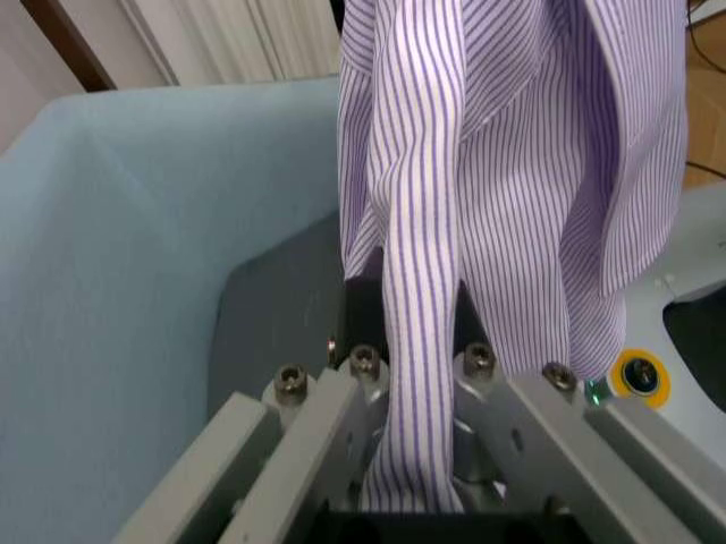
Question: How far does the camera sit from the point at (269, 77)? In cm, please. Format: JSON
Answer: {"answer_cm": 117.4}

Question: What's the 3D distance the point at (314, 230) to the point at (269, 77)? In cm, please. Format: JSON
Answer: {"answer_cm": 61.3}

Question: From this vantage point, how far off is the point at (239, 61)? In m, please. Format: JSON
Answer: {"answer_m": 1.112}

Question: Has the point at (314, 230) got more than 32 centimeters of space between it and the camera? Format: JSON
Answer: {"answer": true}

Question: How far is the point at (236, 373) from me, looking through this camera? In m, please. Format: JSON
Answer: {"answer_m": 0.680}

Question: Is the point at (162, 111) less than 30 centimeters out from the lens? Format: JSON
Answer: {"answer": false}

